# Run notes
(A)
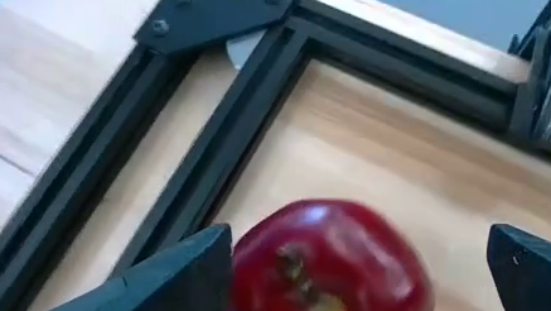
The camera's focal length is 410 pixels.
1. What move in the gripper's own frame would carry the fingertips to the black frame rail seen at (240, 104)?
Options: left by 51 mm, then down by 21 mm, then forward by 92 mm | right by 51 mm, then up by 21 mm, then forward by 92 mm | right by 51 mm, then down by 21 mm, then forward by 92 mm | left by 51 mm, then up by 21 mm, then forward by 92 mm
left by 51 mm, then up by 21 mm, then forward by 92 mm
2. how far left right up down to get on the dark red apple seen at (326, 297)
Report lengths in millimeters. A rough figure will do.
Left by 11 mm, then down by 11 mm.
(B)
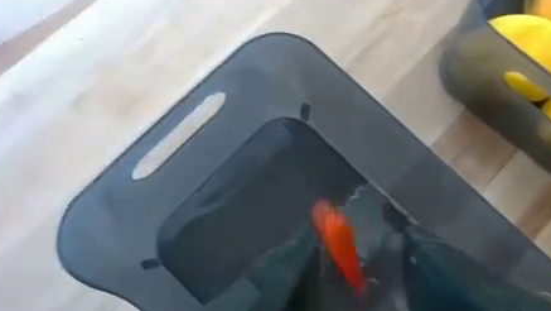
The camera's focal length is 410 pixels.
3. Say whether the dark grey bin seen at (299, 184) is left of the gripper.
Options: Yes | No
Yes
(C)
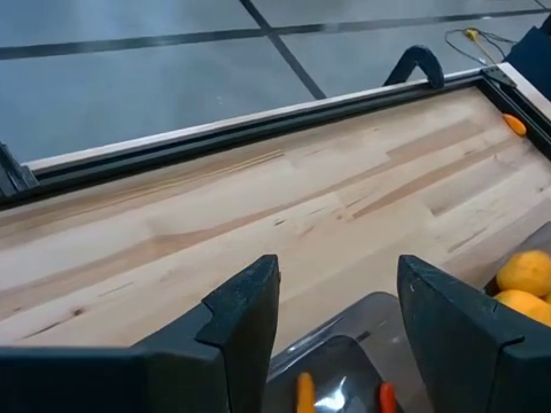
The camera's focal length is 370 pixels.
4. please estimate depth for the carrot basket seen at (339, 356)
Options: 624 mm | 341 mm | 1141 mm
341 mm
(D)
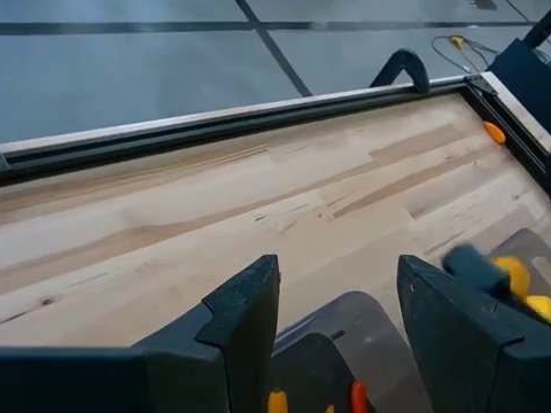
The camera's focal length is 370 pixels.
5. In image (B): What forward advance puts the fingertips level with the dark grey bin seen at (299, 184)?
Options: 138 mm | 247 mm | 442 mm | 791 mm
138 mm
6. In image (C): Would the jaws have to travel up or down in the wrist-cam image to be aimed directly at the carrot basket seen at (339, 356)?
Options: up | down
down
